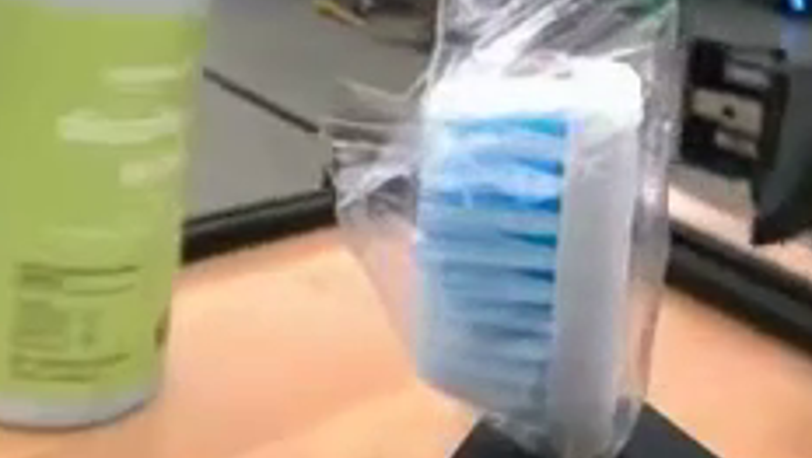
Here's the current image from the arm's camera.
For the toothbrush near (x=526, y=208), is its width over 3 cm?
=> no
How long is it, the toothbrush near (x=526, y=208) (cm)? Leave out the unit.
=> 3.1
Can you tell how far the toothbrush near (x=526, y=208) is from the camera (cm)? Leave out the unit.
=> 9.4
